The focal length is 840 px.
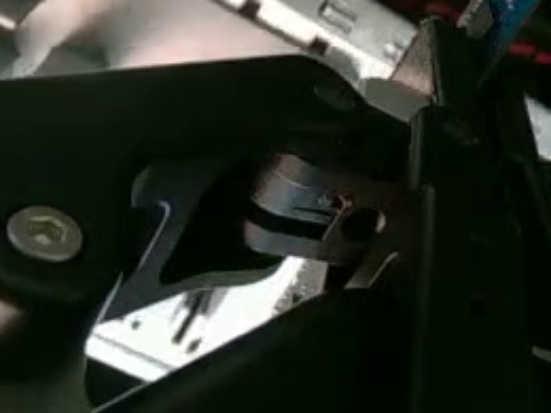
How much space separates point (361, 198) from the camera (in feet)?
0.394

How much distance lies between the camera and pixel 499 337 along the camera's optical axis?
8.3 centimetres

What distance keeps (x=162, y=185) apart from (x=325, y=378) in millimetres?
31

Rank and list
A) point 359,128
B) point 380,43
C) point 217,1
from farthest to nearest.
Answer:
point 217,1 → point 380,43 → point 359,128

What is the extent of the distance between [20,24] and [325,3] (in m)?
0.249

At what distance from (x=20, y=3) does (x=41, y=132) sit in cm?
33.5

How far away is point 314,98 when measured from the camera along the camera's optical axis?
120 mm

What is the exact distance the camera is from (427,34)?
15.4 centimetres

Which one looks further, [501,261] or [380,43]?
[380,43]

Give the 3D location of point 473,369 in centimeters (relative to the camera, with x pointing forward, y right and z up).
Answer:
(7.8, 1.9, -1.5)

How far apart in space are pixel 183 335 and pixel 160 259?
436 millimetres

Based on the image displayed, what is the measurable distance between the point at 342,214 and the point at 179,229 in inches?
0.99

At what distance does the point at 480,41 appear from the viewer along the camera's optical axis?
0.506 ft

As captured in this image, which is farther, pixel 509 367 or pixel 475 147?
pixel 475 147

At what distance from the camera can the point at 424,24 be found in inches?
6.12

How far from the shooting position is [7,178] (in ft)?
0.275

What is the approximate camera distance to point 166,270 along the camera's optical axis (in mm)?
108

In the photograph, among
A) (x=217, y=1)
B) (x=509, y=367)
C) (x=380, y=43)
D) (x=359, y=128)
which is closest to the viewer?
(x=509, y=367)

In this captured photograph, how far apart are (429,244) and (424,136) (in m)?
0.030

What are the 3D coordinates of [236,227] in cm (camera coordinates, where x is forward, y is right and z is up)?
(11.5, -0.5, -0.3)

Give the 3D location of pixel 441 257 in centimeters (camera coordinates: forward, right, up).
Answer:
(9.0, 1.8, -0.6)

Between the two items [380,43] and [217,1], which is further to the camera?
[217,1]

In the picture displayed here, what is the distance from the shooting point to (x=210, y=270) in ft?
0.368
